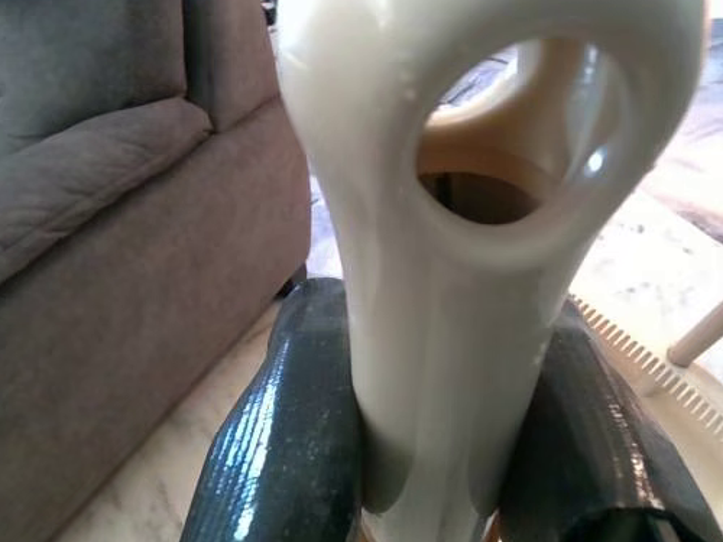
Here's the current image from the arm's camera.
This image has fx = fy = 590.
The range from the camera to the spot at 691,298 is 117.3cm.
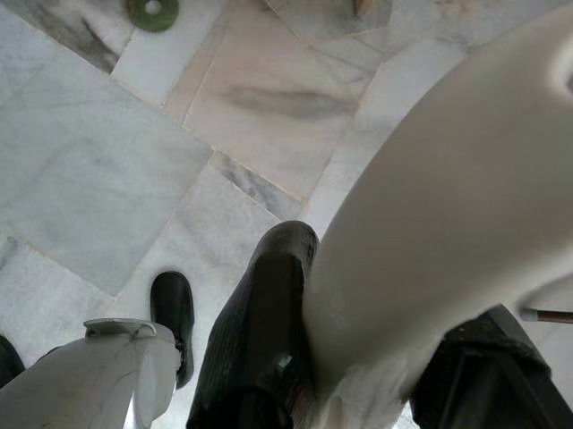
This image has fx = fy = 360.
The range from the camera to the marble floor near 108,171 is 64.9cm.
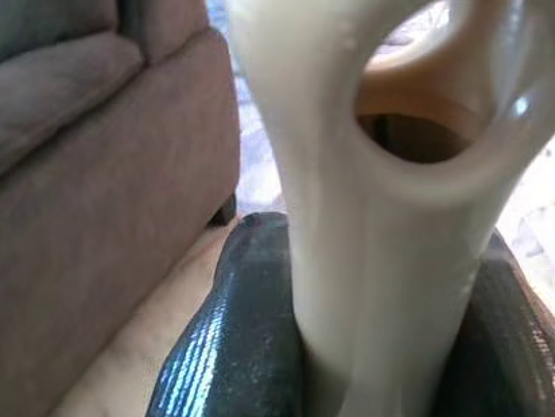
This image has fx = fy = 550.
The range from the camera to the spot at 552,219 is 116.8cm.
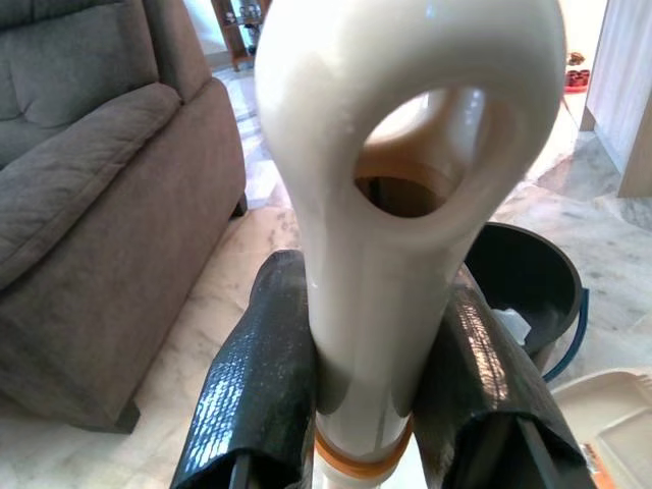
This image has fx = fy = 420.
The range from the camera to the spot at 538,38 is 5.6cm.
